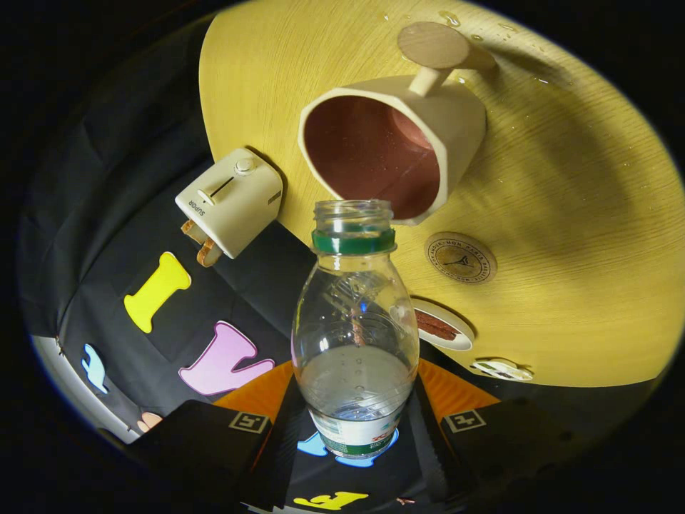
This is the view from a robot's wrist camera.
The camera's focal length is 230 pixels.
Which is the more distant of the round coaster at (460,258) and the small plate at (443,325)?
small plate
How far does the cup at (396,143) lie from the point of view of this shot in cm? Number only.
15.2
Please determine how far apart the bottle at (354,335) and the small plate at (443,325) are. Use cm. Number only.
33.7
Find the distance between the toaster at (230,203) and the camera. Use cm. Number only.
32.9
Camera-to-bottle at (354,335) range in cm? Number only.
8.9
